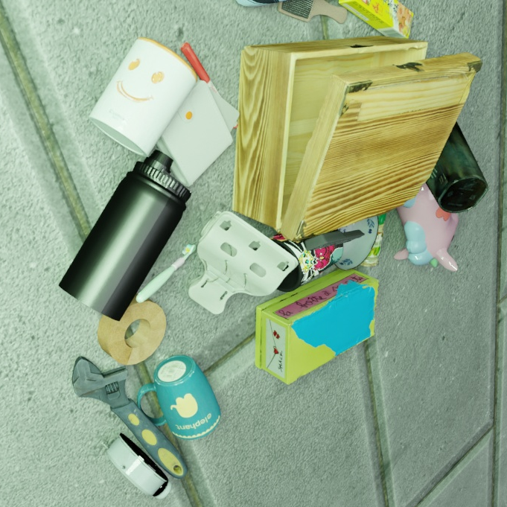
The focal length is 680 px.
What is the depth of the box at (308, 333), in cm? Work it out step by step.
Opposite edges: (255, 354), (376, 296)
Real size parallel to the image plane ≈ 22.3 cm
Size in the image = √((376 − 255)² + (354 − 296)²) = 134 px
Distance from the camera = focal length × real size ÷ size in the image = 680 × 22.3 ÷ 134 = 113.2 cm
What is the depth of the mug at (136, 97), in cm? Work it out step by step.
Opposite edges: (172, 51), (114, 141)
Real size parallel to the image plane ≈ 12.0 cm
Size in the image = √((172 − 114)² + (141 − 51)²) = 107 px
Distance from the camera = focal length × real size ÷ size in the image = 680 × 12.0 ÷ 107 = 76.3 cm
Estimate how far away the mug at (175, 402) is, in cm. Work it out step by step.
Opposite edges: (154, 370), (217, 424)
Real size parallel to the image plane ≈ 12.1 cm
Size in the image = √((217 − 154)² + (424 − 370)²) = 83 px
Distance from the camera = focal length × real size ÷ size in the image = 680 × 12.1 ÷ 83 = 99.1 cm
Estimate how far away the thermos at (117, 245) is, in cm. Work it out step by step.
Opposite edges: (171, 160), (86, 305)
Real size parallel to the image plane ≈ 20.3 cm
Size in the image = √((171 − 86)² + (305 − 160)²) = 168 px
Distance from the camera = focal length × real size ÷ size in the image = 680 × 20.3 ÷ 168 = 82.2 cm
